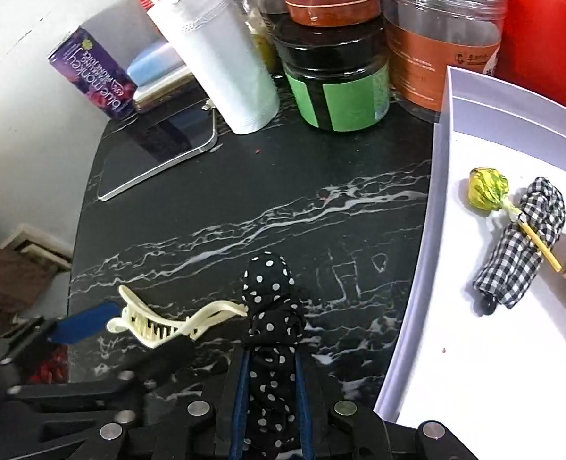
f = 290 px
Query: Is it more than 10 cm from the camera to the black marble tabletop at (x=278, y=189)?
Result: yes
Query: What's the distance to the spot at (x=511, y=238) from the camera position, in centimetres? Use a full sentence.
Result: From where the picture was taken, the spot at (x=511, y=238) is about 11.8 cm away.
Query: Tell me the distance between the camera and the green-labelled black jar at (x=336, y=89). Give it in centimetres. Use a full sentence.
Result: From the lens, the green-labelled black jar at (x=336, y=89) is about 16.5 cm away.
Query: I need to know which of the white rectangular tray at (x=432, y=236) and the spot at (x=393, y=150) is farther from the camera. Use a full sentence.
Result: Measured from the camera, the farther of the white rectangular tray at (x=432, y=236) and the spot at (x=393, y=150) is the spot at (x=393, y=150).
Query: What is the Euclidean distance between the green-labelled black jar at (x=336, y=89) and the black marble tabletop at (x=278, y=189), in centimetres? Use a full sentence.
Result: The actual distance between the green-labelled black jar at (x=336, y=89) and the black marble tabletop at (x=278, y=189) is close to 7.9 cm.
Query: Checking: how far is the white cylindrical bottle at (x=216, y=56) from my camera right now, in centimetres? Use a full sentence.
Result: From where the picture was taken, the white cylindrical bottle at (x=216, y=56) is about 16.4 cm away.
